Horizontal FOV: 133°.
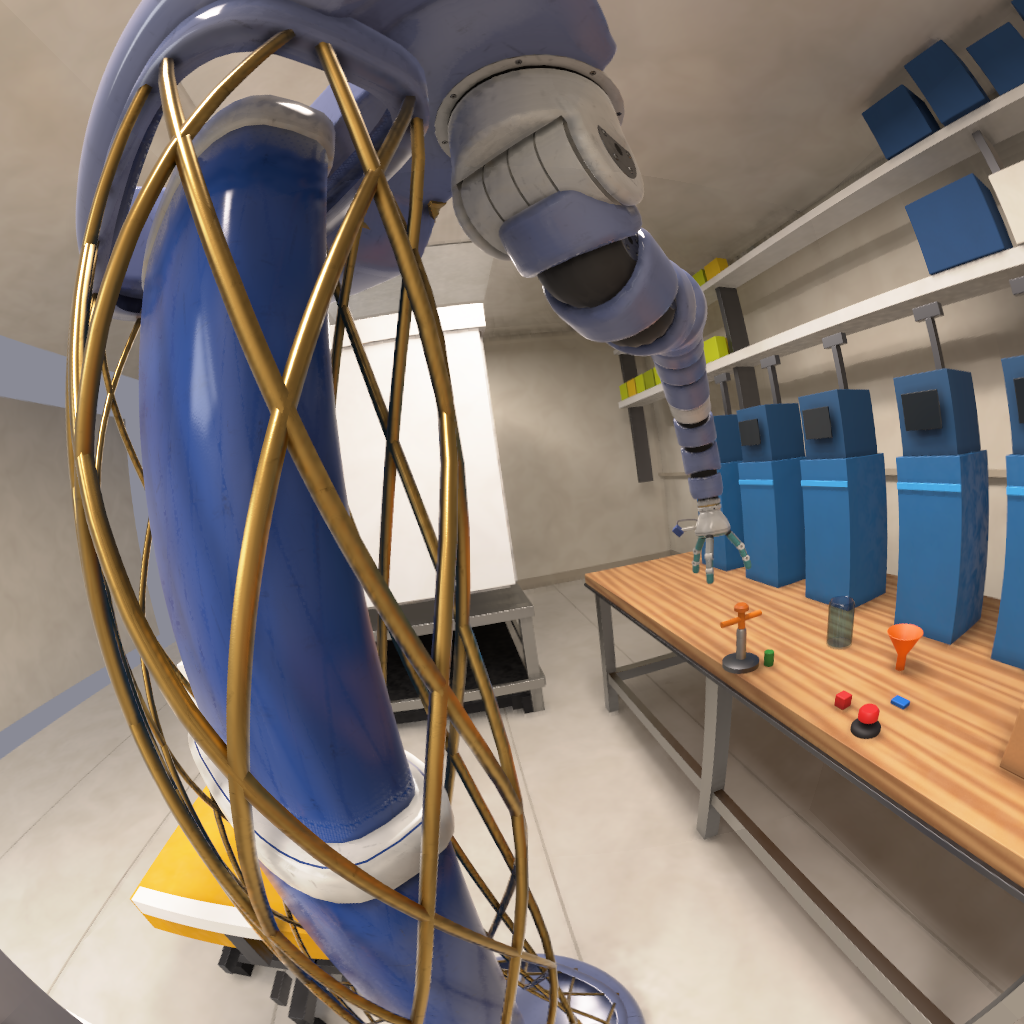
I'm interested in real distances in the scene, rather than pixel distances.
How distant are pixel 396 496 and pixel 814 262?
3.253 metres

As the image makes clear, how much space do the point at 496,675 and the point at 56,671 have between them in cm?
467.2

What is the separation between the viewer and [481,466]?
2.282 meters

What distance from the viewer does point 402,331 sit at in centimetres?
27.0

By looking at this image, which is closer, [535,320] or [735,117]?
[735,117]

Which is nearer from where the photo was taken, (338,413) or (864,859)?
(864,859)

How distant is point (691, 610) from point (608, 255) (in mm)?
1430

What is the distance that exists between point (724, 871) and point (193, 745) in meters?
1.619

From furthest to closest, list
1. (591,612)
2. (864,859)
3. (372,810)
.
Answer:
(591,612) → (864,859) → (372,810)

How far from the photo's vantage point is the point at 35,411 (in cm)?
265.1

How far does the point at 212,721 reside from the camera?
245 millimetres

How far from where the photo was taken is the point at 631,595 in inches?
70.97

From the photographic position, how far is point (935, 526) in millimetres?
772

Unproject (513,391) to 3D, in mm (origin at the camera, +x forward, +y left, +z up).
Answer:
(5074, -18, 1425)

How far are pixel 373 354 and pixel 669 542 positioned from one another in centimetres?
452.7

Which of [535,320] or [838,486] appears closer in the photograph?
[838,486]

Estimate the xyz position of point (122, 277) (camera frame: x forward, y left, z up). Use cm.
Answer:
(10.1, 14.5, 8.7)

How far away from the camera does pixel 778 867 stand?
78.4 centimetres

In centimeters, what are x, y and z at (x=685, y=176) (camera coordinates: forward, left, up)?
(196.5, -104.5, 202.0)

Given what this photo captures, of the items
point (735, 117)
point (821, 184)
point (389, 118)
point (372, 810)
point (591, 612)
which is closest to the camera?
point (372, 810)

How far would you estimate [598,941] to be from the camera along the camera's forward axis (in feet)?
2.855

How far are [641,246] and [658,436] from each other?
5.394 meters

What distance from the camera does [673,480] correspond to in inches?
203.88
